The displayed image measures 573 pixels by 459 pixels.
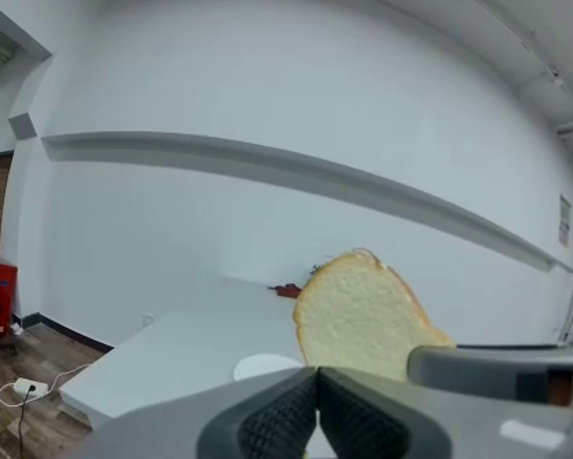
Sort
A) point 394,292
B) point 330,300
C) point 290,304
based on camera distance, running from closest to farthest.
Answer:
point 394,292 → point 330,300 → point 290,304

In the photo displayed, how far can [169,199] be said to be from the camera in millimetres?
1142

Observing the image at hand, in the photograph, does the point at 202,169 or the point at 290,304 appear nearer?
the point at 290,304

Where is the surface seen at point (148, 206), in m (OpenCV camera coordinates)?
(-0.808, -0.153, 1.136)

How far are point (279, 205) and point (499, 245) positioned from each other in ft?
5.753

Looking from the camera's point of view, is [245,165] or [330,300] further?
[245,165]

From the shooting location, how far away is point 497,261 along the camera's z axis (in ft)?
3.896

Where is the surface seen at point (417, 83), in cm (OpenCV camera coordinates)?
(80.9, -98.4, 109.3)

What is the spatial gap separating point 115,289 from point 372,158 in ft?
5.574

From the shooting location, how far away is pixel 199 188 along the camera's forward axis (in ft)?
3.776

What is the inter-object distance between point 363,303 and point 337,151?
1.028 metres

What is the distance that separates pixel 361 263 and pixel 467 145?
5.196 ft

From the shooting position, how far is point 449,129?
1.081 m

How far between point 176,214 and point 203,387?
104.5 cm

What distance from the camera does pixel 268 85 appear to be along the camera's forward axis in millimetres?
1053

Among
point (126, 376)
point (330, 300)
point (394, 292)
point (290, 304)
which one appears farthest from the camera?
point (290, 304)

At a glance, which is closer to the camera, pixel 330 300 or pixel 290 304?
pixel 330 300

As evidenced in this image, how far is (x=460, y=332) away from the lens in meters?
1.142

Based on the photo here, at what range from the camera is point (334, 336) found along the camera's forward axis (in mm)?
146

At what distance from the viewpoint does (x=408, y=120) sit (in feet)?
3.508

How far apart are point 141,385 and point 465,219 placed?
182.2 centimetres

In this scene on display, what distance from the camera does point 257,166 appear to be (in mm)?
1169

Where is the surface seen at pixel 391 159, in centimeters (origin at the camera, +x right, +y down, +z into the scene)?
(56.0, -39.7, 104.9)
